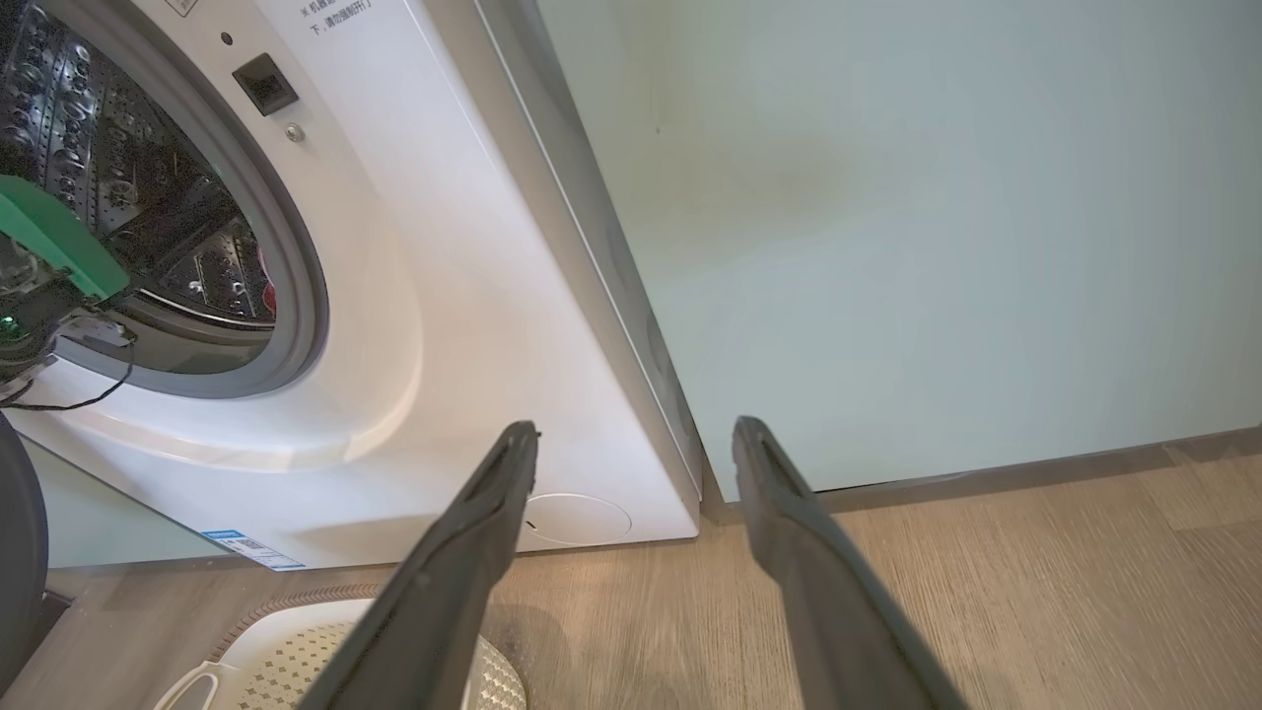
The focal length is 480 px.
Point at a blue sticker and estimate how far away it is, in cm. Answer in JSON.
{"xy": [243, 547], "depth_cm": 58.3}
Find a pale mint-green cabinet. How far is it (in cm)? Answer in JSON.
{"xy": [937, 216], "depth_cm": 23.3}
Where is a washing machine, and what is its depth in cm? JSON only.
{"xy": [473, 297], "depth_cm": 27.7}
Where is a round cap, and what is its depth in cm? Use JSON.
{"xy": [577, 517], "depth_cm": 46.4}
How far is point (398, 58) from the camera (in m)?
0.191
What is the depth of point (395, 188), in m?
0.232
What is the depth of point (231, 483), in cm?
46.4
